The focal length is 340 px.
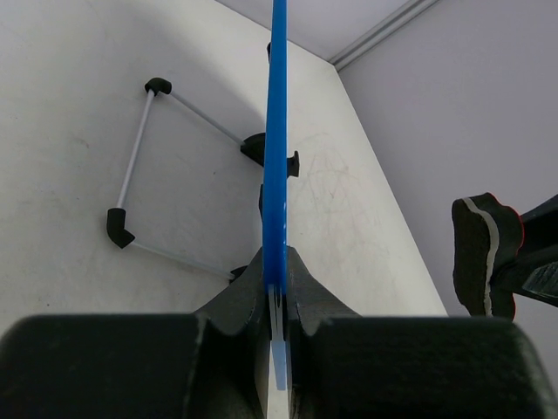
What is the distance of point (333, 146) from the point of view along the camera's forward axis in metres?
0.573

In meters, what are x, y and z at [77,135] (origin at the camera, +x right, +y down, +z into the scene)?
(-0.135, -0.052, 0.224)

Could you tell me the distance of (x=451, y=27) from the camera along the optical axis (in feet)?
2.213

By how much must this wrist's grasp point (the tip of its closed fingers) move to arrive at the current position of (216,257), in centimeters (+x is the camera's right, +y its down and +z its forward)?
(-5.1, 1.7, 12.7)

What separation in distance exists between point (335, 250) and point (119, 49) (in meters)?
0.313

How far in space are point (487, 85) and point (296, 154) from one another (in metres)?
0.515

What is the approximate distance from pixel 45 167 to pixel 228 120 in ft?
0.649

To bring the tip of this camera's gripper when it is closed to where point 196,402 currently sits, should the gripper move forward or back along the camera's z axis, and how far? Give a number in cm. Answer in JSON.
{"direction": "back", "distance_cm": 11.3}

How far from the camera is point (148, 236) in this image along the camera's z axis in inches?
9.29

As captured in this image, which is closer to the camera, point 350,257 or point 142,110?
point 142,110

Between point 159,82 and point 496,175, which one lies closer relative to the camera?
point 159,82

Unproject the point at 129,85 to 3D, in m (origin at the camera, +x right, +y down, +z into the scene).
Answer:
(-0.124, -0.105, 0.275)

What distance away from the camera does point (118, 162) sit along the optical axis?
0.240 metres

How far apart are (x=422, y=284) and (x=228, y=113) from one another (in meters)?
0.497

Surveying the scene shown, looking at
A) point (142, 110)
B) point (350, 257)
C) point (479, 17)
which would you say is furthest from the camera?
point (479, 17)

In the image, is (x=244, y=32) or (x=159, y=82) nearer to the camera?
(x=159, y=82)

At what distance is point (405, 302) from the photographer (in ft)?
1.809

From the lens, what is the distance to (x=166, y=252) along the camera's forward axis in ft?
0.790

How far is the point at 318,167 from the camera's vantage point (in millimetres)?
496

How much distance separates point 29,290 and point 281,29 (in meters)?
0.173

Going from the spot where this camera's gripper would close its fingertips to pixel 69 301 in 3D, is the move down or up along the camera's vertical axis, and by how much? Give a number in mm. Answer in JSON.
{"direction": "down", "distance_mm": 30}

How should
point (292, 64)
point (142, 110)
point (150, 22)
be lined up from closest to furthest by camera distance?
1. point (142, 110)
2. point (150, 22)
3. point (292, 64)

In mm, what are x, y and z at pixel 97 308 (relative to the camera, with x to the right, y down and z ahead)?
(-105, 53, 192)

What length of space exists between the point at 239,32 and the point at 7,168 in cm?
36.7

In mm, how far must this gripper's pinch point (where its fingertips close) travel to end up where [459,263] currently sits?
118

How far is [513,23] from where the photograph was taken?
0.622 meters

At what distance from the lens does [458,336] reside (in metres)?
0.032
